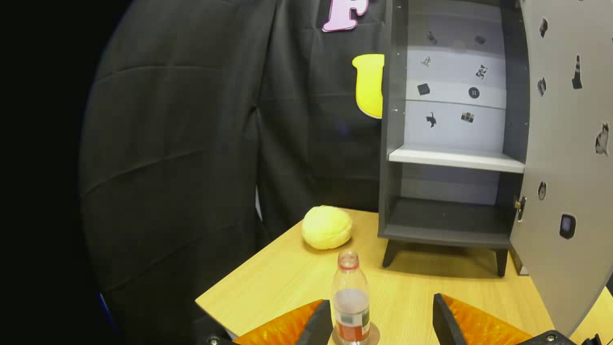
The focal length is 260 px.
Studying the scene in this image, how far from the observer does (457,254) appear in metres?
0.65

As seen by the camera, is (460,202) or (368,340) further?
(460,202)

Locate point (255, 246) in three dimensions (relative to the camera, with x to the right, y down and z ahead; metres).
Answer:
(-0.322, 0.485, 1.454)

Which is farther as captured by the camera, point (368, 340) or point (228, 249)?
point (228, 249)

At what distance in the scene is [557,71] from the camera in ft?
0.80

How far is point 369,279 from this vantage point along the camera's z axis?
612 millimetres

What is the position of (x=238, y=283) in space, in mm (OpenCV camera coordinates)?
(-208, 335, 637)

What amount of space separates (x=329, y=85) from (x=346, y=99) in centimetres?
11.8

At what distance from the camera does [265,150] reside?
52.62 inches

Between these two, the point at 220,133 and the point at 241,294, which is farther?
the point at 220,133

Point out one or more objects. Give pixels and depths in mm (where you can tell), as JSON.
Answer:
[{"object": "bottle", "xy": [352, 300], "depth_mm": 367}, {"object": "cabinet", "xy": [396, 126]}]

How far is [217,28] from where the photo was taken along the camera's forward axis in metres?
1.00

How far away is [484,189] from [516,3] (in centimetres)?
70.6

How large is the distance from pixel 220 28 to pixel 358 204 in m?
1.18

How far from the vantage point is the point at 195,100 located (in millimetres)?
1029

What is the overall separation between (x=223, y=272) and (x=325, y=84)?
117.7 cm

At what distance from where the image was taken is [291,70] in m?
1.19

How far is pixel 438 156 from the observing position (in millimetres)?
550
